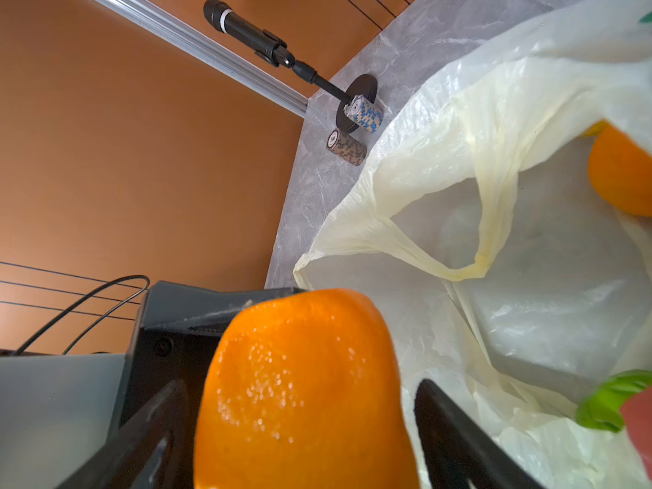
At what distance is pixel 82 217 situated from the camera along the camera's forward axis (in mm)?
573

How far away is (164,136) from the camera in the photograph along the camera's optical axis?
661 mm

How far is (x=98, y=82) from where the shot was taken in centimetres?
58.5

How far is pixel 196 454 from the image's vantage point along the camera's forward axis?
0.222 ft

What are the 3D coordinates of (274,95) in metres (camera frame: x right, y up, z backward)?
(-0.164, 0.431, -0.822)

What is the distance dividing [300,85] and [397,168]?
2.465 feet

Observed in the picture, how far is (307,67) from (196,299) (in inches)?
20.39

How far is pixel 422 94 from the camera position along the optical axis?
0.178 meters

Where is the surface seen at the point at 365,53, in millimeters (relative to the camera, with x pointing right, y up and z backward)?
(85, 401, -615)

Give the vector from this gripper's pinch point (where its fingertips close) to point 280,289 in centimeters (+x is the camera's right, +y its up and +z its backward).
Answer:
(-0.6, 3.3, -0.1)

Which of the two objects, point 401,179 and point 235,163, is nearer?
point 401,179

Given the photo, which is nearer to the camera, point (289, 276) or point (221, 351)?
point (221, 351)

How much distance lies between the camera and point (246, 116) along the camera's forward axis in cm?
77.8

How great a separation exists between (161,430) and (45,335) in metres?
0.749

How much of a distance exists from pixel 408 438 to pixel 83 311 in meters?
0.767

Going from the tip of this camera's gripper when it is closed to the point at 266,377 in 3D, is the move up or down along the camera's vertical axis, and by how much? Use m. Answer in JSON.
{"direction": "up", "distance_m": 0.017}

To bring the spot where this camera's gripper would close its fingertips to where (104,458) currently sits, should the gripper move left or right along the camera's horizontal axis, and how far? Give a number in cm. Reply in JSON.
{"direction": "left", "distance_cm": 3.6}

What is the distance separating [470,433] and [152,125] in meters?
0.815

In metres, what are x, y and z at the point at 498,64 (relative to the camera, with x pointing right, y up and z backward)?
(0.082, 0.081, -0.138)

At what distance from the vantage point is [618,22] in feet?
0.330

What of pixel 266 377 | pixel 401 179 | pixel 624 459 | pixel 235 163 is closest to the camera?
pixel 266 377

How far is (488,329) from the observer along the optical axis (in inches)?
10.82

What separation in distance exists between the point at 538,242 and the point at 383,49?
478mm

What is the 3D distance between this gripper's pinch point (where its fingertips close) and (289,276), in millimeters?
568

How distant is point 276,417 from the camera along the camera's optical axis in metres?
0.063

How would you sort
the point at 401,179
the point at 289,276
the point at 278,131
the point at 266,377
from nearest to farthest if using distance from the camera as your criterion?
the point at 266,377
the point at 401,179
the point at 289,276
the point at 278,131
